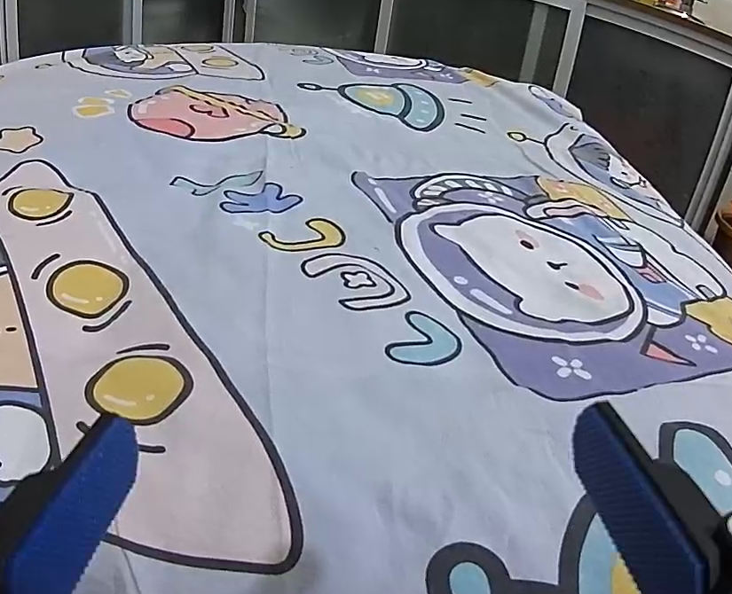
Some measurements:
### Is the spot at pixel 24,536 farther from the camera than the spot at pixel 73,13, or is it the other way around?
The spot at pixel 73,13 is the farther one.

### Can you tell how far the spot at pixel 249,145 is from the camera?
Roughly 43.6 cm.

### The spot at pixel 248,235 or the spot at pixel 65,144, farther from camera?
the spot at pixel 65,144

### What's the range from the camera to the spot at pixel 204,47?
It's about 72.4 cm away.

